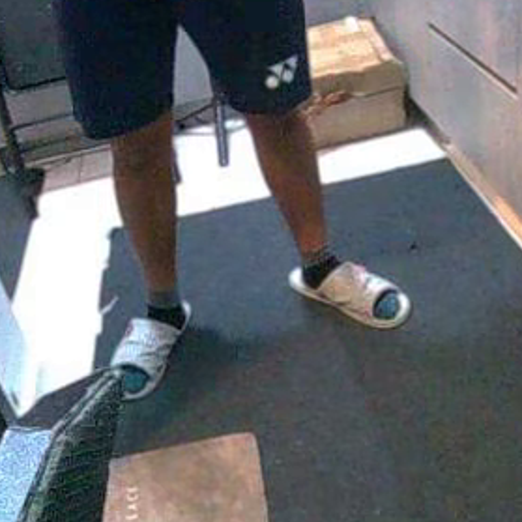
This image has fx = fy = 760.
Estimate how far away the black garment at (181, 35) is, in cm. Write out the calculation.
True size ≈ 34.3 cm
Endpoints: (66, 58), (304, 12)
Size in the image = √((304 - 66)² + (58 - 12)²) = 242 px
Depth = focal length × true size / size in the image = 760 × 34.3 / 242 = 107.7 cm
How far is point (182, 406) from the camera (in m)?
1.244
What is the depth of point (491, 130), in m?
1.416
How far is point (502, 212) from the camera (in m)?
1.462
